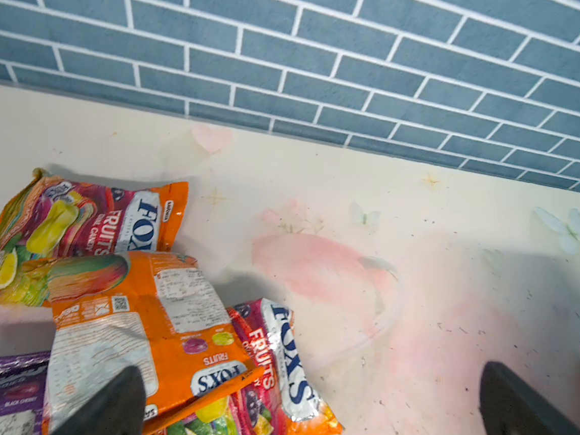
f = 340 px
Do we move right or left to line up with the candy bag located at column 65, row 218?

Left

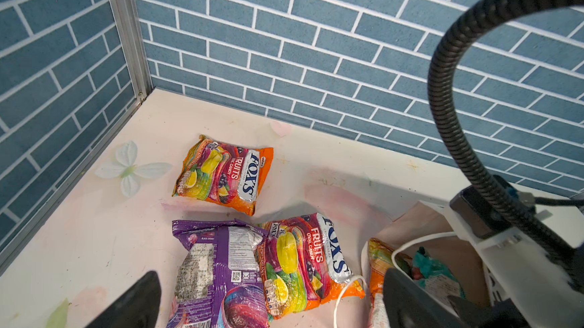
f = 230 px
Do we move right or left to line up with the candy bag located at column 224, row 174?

Left

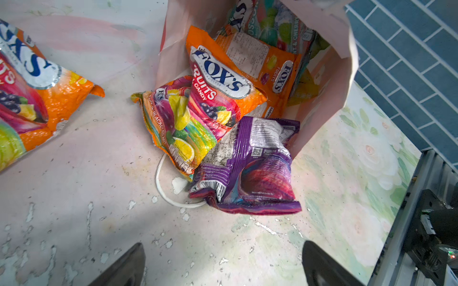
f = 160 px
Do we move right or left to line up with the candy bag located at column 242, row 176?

Right

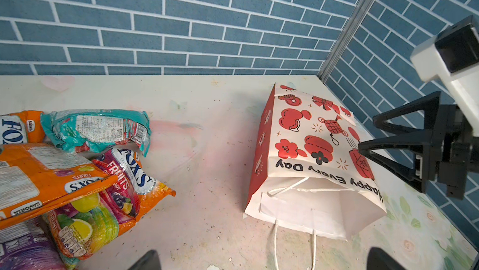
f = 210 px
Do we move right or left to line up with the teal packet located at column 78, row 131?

Left

